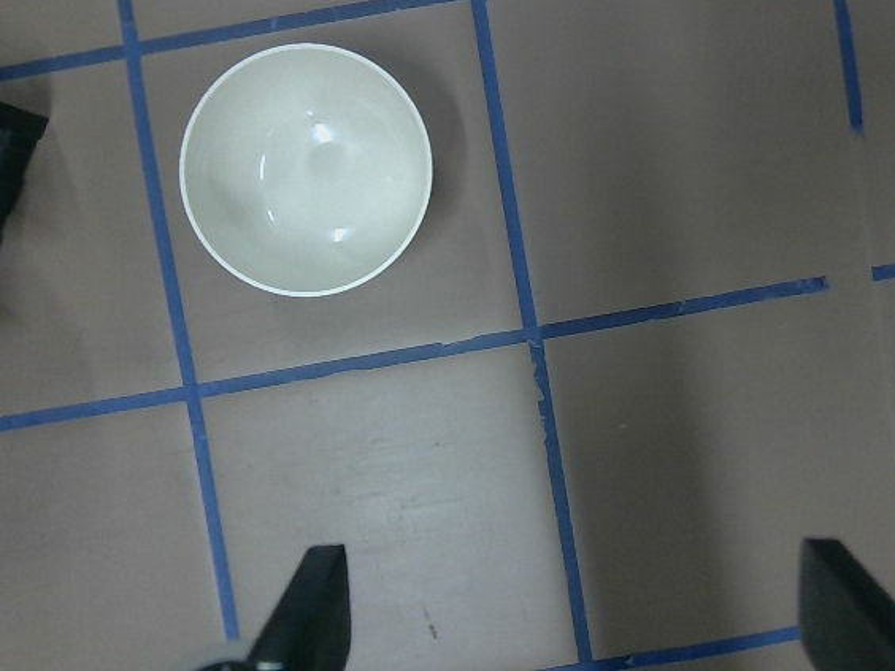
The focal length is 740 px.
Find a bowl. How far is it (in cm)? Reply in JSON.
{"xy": [308, 167], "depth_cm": 50.0}
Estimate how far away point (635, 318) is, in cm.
51.0
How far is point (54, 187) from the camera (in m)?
0.51
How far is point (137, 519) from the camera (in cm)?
51.5
